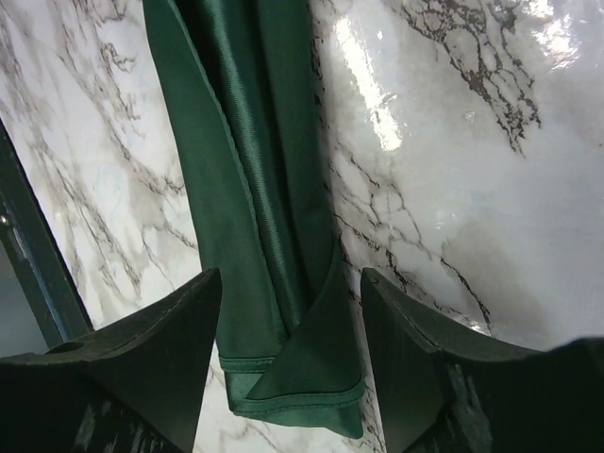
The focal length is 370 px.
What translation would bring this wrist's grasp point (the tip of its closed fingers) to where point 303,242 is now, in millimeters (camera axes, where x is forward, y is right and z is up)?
(7, 6, 14)

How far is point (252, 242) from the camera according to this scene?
0.169 metres

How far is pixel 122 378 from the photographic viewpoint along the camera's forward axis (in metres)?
0.069

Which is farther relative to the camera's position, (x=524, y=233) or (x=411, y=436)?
(x=524, y=233)

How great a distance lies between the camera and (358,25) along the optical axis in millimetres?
135

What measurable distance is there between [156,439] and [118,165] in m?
0.213

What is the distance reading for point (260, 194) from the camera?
0.153 metres

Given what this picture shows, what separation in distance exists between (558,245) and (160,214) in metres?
0.212

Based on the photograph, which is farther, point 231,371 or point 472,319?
point 231,371

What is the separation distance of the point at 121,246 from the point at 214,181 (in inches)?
5.83

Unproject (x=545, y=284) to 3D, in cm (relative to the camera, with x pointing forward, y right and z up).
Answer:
(12.3, 8.0, -1.9)

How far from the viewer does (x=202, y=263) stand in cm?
19.8

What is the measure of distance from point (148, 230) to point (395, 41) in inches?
7.75

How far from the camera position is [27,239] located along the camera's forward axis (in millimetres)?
389

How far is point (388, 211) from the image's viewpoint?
148mm

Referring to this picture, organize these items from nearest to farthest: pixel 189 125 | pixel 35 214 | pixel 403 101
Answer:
1. pixel 403 101
2. pixel 189 125
3. pixel 35 214

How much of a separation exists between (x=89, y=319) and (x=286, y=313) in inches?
10.98

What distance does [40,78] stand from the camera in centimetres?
28.4

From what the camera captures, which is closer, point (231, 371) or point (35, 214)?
point (231, 371)

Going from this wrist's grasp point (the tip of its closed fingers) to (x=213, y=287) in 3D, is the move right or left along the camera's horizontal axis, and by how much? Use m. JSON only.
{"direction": "left", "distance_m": 0.027}

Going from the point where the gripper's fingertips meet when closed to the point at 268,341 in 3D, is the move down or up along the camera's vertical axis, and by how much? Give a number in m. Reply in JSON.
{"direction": "down", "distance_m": 0.036}

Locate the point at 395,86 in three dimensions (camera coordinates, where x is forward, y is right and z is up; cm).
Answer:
(13.3, 3.3, 5.1)

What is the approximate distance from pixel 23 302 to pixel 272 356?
0.427 metres

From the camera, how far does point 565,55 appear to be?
104mm

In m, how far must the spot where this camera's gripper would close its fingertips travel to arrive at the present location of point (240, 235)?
0.038

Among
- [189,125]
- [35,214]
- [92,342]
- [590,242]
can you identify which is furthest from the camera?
[35,214]

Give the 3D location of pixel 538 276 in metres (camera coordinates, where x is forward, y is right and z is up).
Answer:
(0.123, 0.078, -0.016)
